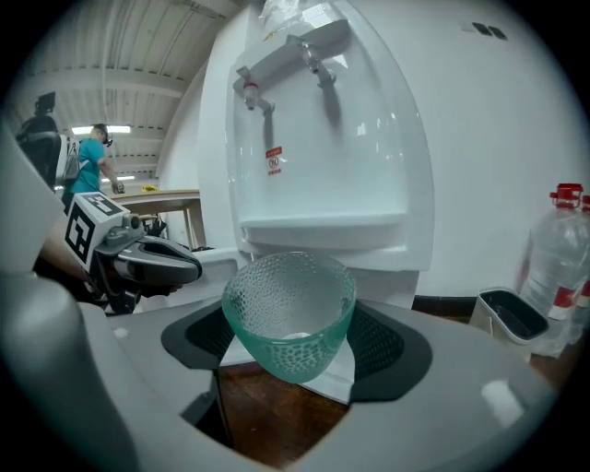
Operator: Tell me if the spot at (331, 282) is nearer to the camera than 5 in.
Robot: Yes.
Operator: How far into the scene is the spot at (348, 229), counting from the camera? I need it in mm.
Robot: Around 124 mm.
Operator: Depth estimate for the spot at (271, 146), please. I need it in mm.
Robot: Around 210 mm.
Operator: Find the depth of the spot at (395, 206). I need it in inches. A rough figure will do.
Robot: Around 5 in.
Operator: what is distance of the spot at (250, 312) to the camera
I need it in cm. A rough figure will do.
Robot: Around 8 cm.
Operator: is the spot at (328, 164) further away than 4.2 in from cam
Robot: Yes.
